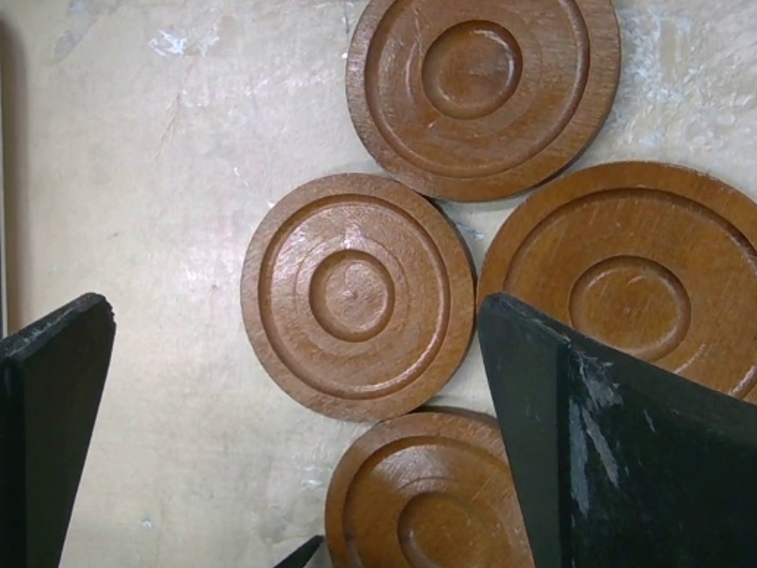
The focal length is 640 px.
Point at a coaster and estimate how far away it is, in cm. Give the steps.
Position in the image: (485, 46)
Edge pixels: (347, 66), (620, 66)
Size in pixels = 620 - 347 = 273 px
True size ~ 10.8 cm
Distance = focal length * true size / size in pixels = 640 * 10.8 / 273 = 25.3 cm
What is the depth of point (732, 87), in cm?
22.5
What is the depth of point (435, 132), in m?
0.266
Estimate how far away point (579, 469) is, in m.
0.097
